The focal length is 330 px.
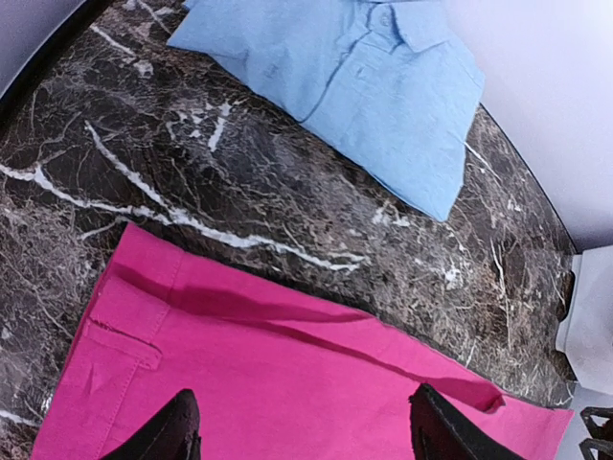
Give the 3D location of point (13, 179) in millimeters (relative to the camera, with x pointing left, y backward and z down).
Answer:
(180, -152, -33)

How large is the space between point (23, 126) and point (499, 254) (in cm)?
49.6

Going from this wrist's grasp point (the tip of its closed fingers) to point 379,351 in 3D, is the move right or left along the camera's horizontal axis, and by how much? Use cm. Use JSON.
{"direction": "right", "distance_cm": 6.3}

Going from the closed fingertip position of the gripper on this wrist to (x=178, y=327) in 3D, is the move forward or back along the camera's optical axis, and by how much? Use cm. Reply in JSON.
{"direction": "forward", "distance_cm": 8.7}

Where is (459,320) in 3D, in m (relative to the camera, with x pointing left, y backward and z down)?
(-0.175, -0.319, 0.097)

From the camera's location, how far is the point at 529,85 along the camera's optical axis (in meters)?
0.330

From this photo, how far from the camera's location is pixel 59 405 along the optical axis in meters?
0.140

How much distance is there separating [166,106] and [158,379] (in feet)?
0.577

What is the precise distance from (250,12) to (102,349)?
0.231 m

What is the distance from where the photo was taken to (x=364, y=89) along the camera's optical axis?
9.07 inches

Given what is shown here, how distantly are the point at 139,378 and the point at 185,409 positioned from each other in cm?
11.6

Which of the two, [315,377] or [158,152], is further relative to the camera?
[315,377]

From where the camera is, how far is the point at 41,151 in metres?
0.162

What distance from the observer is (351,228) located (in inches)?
10.28

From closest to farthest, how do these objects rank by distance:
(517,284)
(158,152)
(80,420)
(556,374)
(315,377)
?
(80,420)
(158,152)
(315,377)
(517,284)
(556,374)

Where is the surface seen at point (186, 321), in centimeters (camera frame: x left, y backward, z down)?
(6.6, -18.3, 5.4)

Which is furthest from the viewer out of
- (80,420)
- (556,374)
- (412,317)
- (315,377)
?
(556,374)

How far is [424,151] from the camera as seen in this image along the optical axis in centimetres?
25.9

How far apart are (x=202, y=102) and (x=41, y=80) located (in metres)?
0.121

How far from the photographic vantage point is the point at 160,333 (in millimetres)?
173

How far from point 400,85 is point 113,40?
0.231 meters

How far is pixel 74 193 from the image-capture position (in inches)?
6.76

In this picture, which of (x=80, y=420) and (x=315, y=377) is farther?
(x=315, y=377)

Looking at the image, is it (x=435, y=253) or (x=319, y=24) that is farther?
(x=435, y=253)

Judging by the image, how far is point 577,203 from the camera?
45.8 cm

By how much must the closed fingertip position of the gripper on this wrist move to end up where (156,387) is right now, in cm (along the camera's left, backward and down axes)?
(8.8, -7.8, 4.0)

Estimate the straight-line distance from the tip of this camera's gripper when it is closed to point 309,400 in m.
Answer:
0.147
